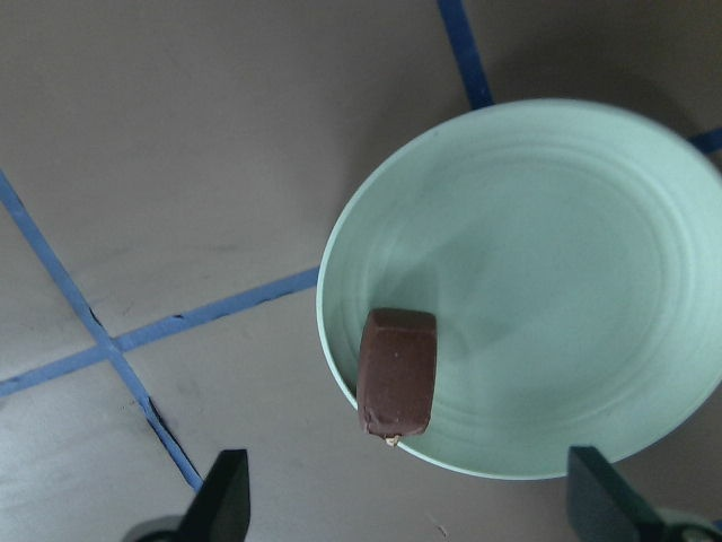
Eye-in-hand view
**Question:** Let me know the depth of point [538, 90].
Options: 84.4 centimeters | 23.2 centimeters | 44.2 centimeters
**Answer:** 23.2 centimeters

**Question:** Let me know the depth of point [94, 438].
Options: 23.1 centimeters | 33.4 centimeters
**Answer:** 33.4 centimeters

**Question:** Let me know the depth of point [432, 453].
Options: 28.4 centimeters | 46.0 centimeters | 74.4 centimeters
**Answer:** 28.4 centimeters

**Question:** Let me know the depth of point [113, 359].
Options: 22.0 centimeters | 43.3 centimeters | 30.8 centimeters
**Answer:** 30.8 centimeters

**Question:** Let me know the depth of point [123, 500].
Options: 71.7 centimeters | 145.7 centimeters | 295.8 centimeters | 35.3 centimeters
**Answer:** 35.3 centimeters

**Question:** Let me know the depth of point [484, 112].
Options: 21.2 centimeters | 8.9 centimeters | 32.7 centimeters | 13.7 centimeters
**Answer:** 21.2 centimeters

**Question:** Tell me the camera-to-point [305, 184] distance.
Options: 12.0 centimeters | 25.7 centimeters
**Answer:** 25.7 centimeters

